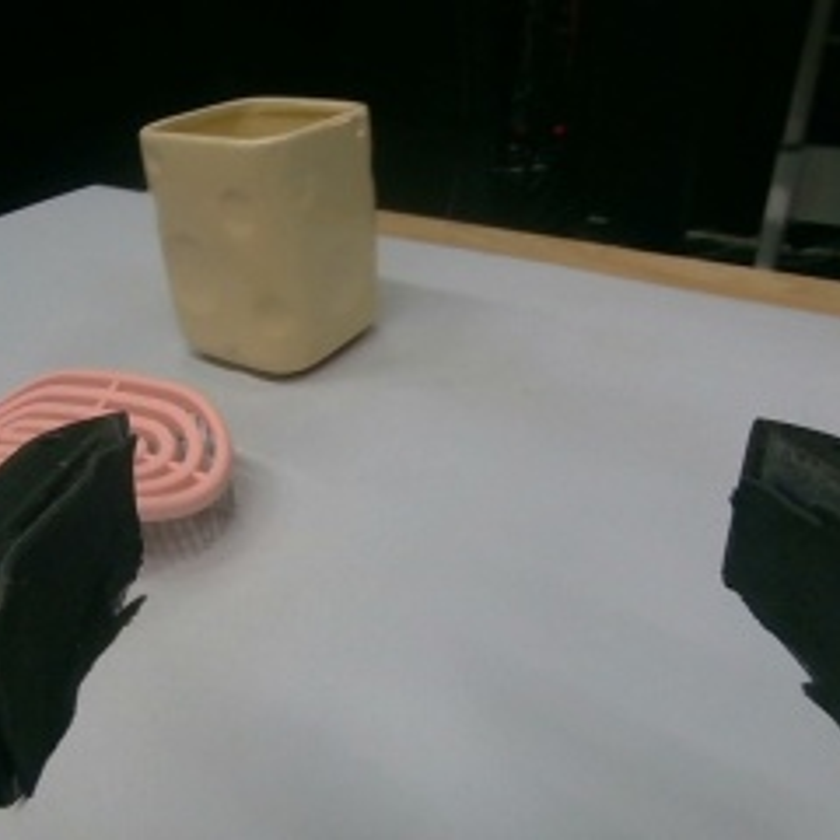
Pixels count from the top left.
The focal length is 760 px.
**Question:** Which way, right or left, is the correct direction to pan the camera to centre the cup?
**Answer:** left

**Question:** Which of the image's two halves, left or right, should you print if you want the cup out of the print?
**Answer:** right

